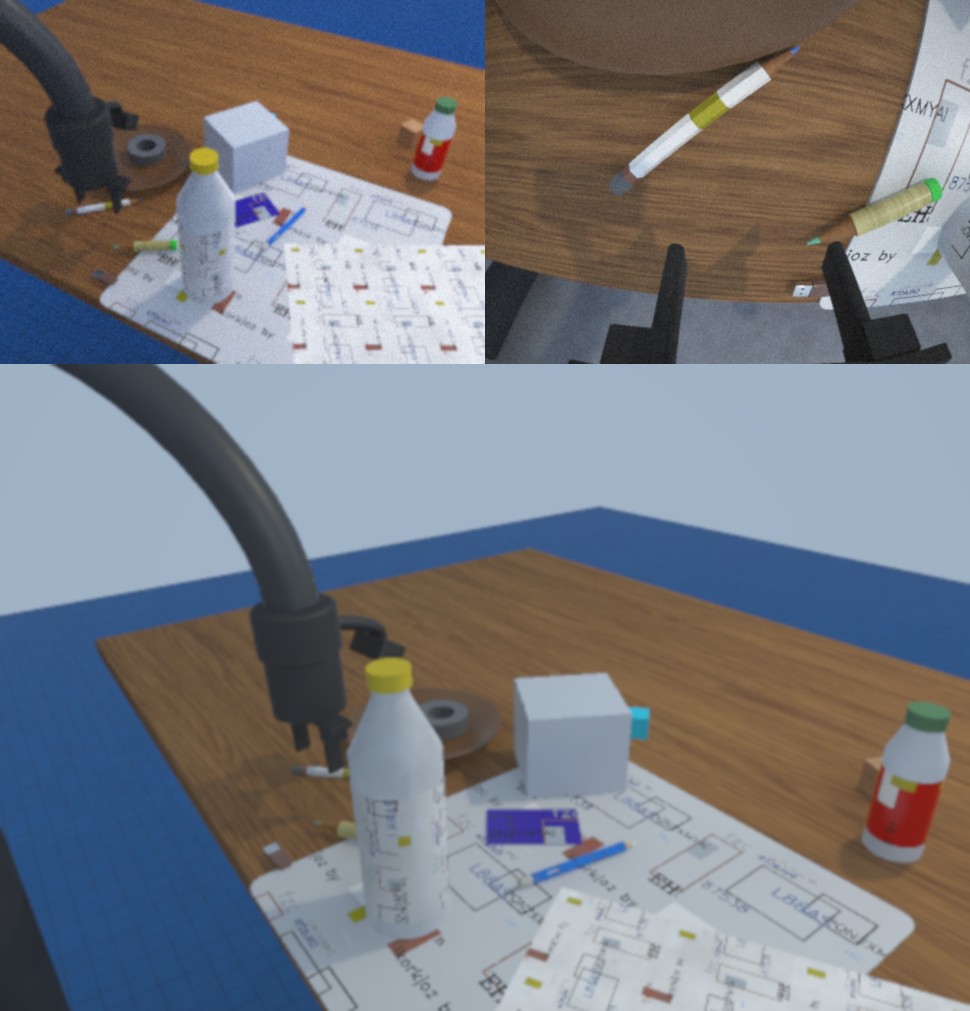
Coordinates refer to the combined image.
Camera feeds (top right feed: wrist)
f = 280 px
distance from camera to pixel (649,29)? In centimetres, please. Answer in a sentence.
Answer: From the viewpoint of this photo, pixel (649,29) is 9.2 centimetres away.
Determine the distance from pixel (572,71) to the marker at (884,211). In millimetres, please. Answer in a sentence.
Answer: The distance separating pixel (572,71) and the marker at (884,211) is roughly 172 millimetres.
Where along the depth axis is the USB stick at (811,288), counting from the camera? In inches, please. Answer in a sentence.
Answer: The distance between the lens and the USB stick at (811,288) is 6.9 inches.
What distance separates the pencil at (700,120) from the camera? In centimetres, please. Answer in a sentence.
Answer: The estimated depth of the pencil at (700,120) from the camera is 11.7 centimetres.
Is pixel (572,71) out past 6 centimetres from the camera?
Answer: yes
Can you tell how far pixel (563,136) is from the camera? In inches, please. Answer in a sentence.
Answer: Pixel (563,136) has a depth from the camera of 5.0 inches.
